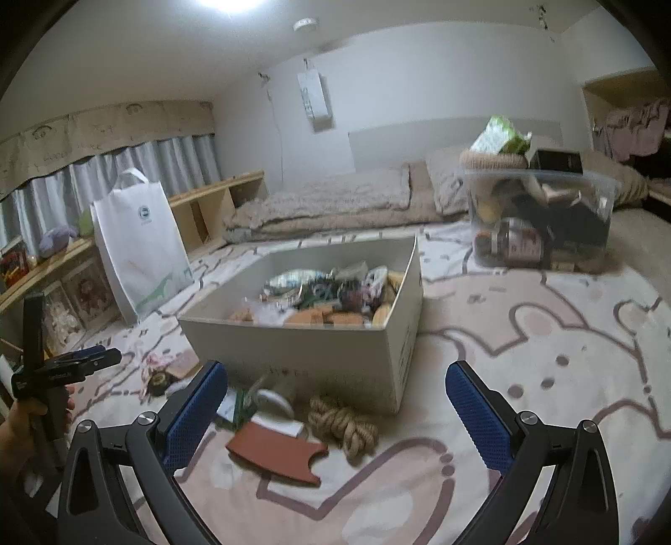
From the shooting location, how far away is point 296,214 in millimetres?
999

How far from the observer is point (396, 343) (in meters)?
0.23

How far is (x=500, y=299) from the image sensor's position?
0.38 metres

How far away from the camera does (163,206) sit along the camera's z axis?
0.66 meters

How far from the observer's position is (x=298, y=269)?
1.711ft

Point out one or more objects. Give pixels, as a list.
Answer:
- clear plastic bin (541, 214)
- rope coil (344, 424)

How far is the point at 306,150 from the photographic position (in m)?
1.29

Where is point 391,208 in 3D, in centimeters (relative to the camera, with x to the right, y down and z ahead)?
(19.1, -28.8, 88.6)

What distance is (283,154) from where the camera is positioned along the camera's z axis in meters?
1.34

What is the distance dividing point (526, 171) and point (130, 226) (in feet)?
3.06

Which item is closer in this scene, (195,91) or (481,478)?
(481,478)

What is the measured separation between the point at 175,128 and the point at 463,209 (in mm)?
1543

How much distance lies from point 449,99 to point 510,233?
972 millimetres

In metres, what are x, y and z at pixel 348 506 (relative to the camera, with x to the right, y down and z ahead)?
(0.008, 0.183, 0.160)

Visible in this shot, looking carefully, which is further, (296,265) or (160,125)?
(160,125)

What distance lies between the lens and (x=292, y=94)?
112.5 cm

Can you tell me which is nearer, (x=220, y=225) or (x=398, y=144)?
(x=398, y=144)

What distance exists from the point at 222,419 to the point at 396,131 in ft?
4.35
